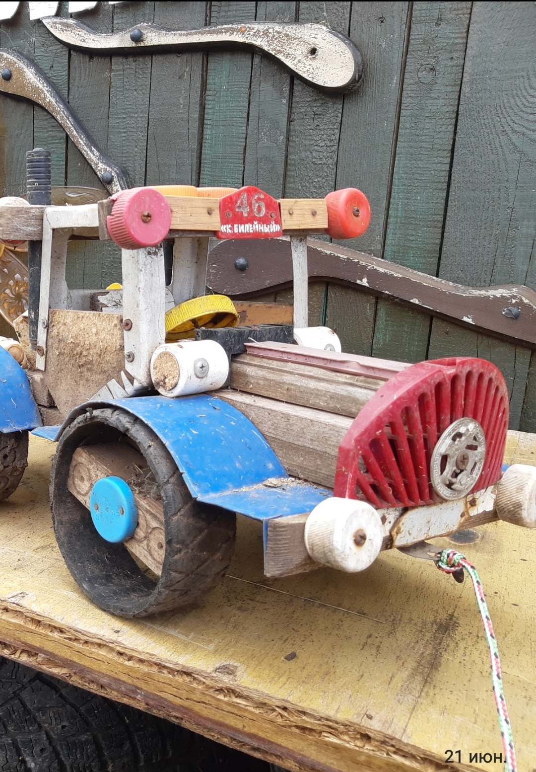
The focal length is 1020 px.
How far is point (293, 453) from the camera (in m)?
0.722
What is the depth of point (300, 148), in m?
1.161
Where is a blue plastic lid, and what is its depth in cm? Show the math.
Location: (113, 508)
Endpoints: (106, 477), (120, 540)
Size in pixels = sqrt((120 - 106)**2 + (540 - 477)**2) = 65 px
Physical size ~ 4.7 cm
Depth = focal length * physical size / size in pixels = 1020 * 4.7 / 65 = 73.8 cm
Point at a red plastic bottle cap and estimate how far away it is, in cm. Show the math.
Location: (139, 218)
Endpoints: (112, 238), (164, 198)
Size in pixels = sqrt((164 - 112)**2 + (238 - 198)**2) = 66 px
Physical size ~ 4.6 cm
Depth = focal length * physical size / size in pixels = 1020 * 4.6 / 66 = 71.1 cm
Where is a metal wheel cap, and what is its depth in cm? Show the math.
Location: (458, 458)
Endpoints: (445, 498), (471, 419)
Size in pixels = sqrt((471 - 445)**2 + (498 - 419)**2) = 83 px
Physical size ~ 5.6 cm
Depth = focal length * physical size / size in pixels = 1020 * 5.6 / 83 = 68.8 cm
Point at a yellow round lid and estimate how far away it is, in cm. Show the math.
Location: (200, 316)
Endpoints: (166, 326), (234, 306)
Size in pixels = sqrt((234 - 166)**2 + (326 - 306)**2) = 71 px
Physical size ~ 5.6 cm
Depth = focal length * physical size / size in pixels = 1020 * 5.6 / 71 = 80.5 cm
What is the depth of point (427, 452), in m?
0.667
